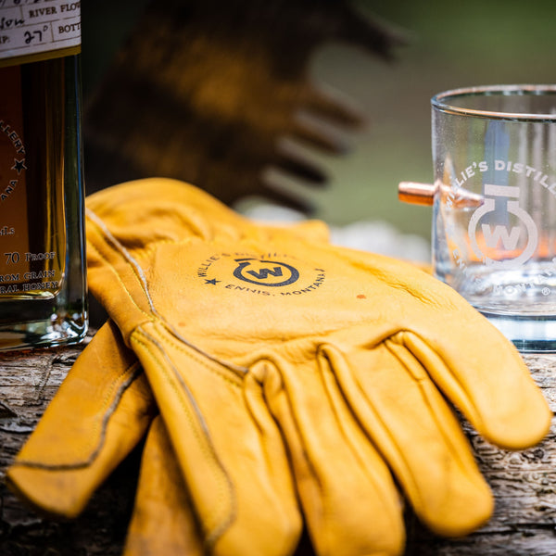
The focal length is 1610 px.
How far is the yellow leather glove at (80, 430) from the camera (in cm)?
52.0
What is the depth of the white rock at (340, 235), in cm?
163.4
